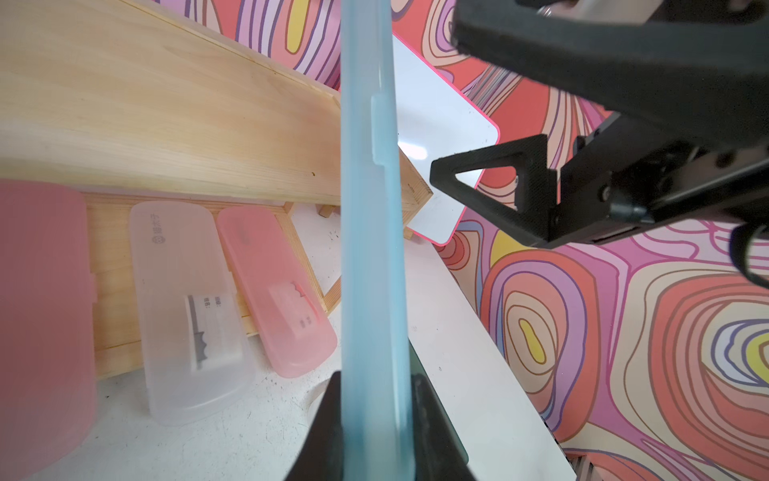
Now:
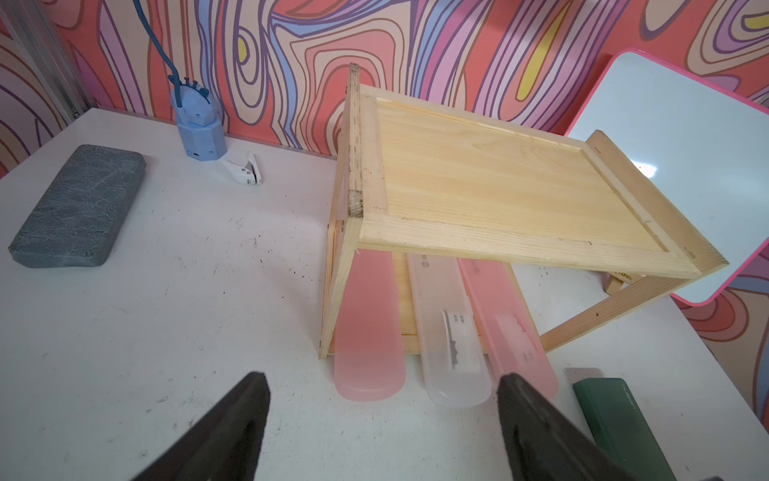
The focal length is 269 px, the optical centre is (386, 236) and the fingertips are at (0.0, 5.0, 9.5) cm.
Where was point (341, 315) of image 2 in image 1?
out of view
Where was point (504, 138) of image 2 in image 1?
[230, 58]
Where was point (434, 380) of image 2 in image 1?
[162, 394]
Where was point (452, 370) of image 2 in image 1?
[196, 370]
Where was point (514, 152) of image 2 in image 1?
[242, 75]
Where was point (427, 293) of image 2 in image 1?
[159, 278]
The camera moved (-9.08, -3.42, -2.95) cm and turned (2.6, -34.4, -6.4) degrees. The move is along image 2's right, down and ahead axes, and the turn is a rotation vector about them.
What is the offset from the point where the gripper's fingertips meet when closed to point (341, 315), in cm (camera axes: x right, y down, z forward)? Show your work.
Same point in image 1: out of view, so can't triangulate
Depth ≈ 30.9 cm
Right of the camera ≈ -5.2 cm
Down from the camera ≈ 8.4 cm
From the fingertips = (right, down, depth) − fingertips = (-5.2, 8.4, 30.9) − (0.0, 5.0, 9.5) = (-5.2, 3.4, 21.4) cm
Between the fingers? no
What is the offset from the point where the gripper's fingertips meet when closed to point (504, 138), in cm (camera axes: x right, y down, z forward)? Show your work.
Same point in image 1: (230, 58)
Lens distortion: small
Corrected for the turn = (230, 58) rotated by (-2.6, 34.4, 6.4) degrees = (424, 89)
Shift in x = 424 − 504 = -80 px
Pixels from centre = 424 − 386 = 38 px
Depth = (focal length × move right − pixels from centre × move ahead) / shift = (269 × (-9.08) − 38 × (-2.95)) / (-80) = (-2442.52 − (-112.1)) / (-80) = -2330.42 / (-80) = 29.1 cm
Right of the camera ≈ 12.8 cm
Down from the camera ≈ -9.9 cm
From the fingertips = (right, down, depth) − fingertips = (12.8, -9.9, 29.1) − (0.0, 5.0, 9.5) = (12.8, -14.9, 19.6) cm
Between the fingers? no
